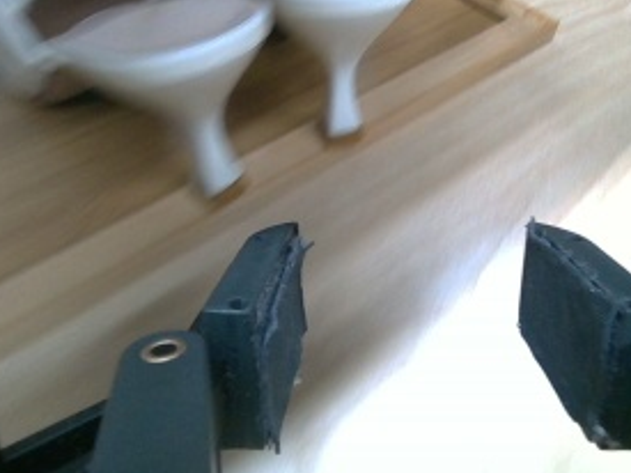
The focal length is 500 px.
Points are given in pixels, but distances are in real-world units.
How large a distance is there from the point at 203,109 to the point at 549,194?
0.14 meters

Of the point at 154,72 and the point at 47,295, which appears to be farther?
the point at 47,295

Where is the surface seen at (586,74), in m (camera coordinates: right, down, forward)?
(0.140, -0.084, 0.245)

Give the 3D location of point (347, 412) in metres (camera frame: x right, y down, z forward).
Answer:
(0.010, 0.054, 0.152)

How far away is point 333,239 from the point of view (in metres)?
0.19

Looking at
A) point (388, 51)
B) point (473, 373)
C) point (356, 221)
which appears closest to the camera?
point (473, 373)

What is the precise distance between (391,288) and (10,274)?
132 mm

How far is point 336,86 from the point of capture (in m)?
0.20

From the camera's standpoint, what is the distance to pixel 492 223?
19.2 cm

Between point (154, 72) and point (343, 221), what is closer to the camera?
point (154, 72)

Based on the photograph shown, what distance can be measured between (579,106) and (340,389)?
7.06 inches

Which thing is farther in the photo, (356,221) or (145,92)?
(356,221)

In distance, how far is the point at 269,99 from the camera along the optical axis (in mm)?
231

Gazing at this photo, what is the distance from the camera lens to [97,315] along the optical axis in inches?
6.87

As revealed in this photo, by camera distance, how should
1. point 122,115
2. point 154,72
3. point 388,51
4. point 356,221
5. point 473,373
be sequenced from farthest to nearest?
1. point 388,51
2. point 122,115
3. point 356,221
4. point 473,373
5. point 154,72

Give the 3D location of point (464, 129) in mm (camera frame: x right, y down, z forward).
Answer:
(68, -49, 222)

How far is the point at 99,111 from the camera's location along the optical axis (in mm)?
230

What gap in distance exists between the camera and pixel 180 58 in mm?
128

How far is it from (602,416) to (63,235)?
0.595ft

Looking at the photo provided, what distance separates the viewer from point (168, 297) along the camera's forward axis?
178 millimetres

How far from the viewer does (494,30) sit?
252 mm

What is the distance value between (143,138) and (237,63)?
93 mm

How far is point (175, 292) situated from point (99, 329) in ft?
0.09
